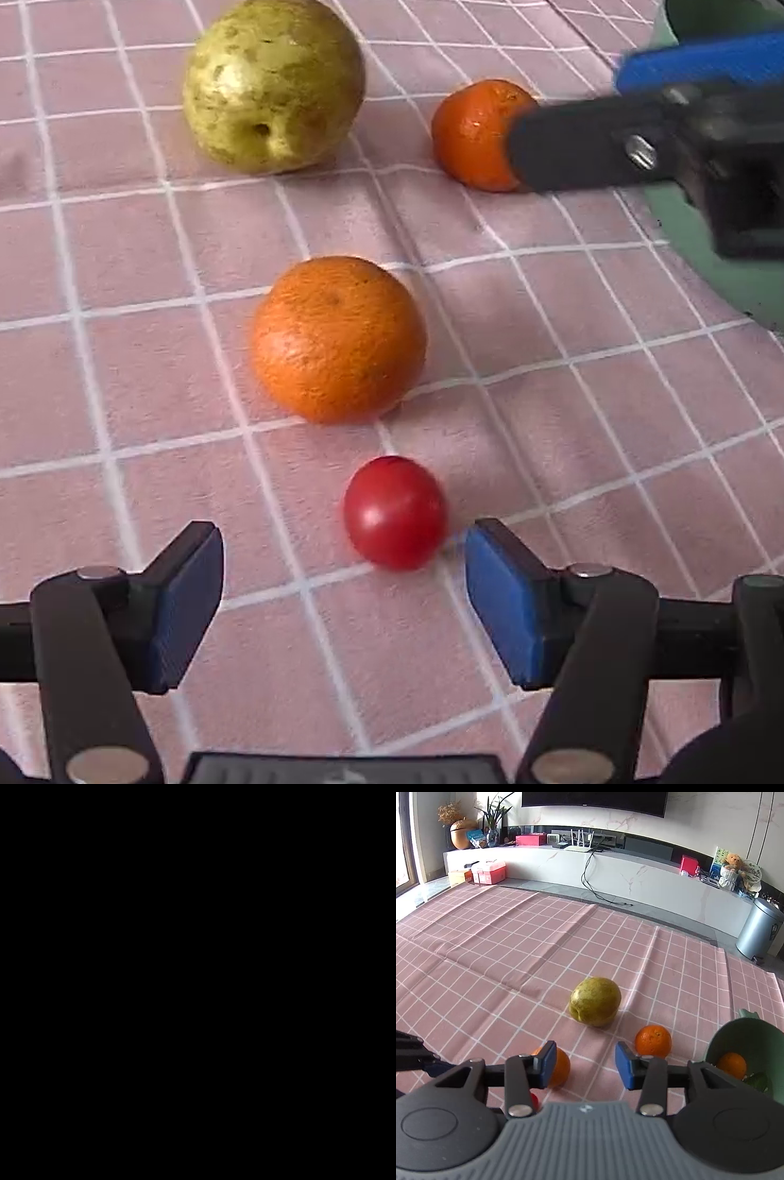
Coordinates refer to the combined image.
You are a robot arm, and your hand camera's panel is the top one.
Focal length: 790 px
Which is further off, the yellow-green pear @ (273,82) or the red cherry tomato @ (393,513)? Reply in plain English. Ranking the yellow-green pear @ (273,82) and the red cherry tomato @ (393,513) by depth, the farther comes out as the yellow-green pear.
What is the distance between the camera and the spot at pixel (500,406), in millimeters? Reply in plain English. From where the picture was taken, the spot at pixel (500,406) is about 251 mm away.
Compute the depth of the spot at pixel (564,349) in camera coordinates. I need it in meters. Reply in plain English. The range from the camera to the spot at pixel (564,349) is 0.274 m.
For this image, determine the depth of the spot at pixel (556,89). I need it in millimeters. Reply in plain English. Along the camera's viewing axis, the spot at pixel (556,89) is 375 mm out.
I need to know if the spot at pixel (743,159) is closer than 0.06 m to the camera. no
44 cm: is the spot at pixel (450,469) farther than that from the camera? no
